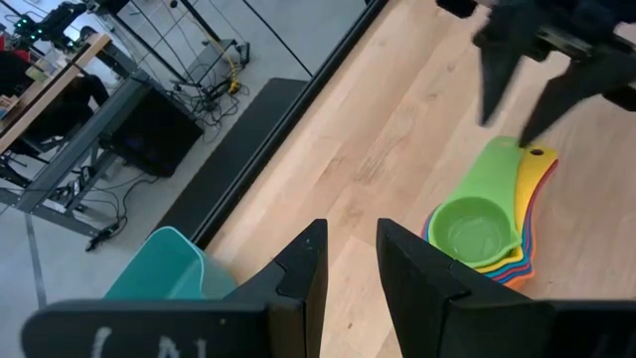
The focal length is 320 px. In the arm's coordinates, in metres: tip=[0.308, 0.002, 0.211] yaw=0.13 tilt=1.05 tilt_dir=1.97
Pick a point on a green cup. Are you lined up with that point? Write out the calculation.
Green cup: at (472, 224)
Spot straight below the gripper: (446, 347)
Error right in the image ≈ 0.047 m
Error up in the image ≈ 0.083 m
Image right, in the arm's axes = (cos(yaw), sin(yaw)) = (cos(0.13), sin(0.13)) = (0.992, 0.130)
Image up, in the arm's axes = (-sin(yaw), cos(yaw)) = (-0.130, 0.992)
Move = error right * image right + error up * image up = 0.047 * (0.992, 0.130) + 0.083 * (-0.130, 0.992) = (0.036, 0.088) m
Target = tip + move = (0.308, 0.002) + (0.036, 0.088) = (0.344, 0.090) m
Length of the move = sqrt(0.036^2 + 0.088^2) = 0.095 m
Lined up (within 0.02 m)? 0.095 >= 0.02, so no
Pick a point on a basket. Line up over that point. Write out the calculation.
Basket: at (163, 264)
Spot straight below the gripper: (446, 347)
Error right in the image ≈ -0.358 m
Error up in the image ≈ 0.131 m
Image right, in the arm's axes = (cos(yaw), sin(yaw)) = (cos(0.13), sin(0.13)) = (0.992, 0.130)
Image up, in the arm's axes = (-sin(yaw), cos(yaw)) = (-0.130, 0.992)
Move = error right * image right + error up * image up = -0.358 * (0.992, 0.130) + 0.131 * (-0.130, 0.992) = (-0.372, 0.083) m
Target = tip + move = (0.308, 0.002) + (-0.372, 0.083) = (-0.064, 0.085) m
Length of the move = sqrt((-0.372)^2 + 0.083^2) = 0.381 m
Lined up to begin with (within 0.02 m)? 0.381 >= 0.02, so no
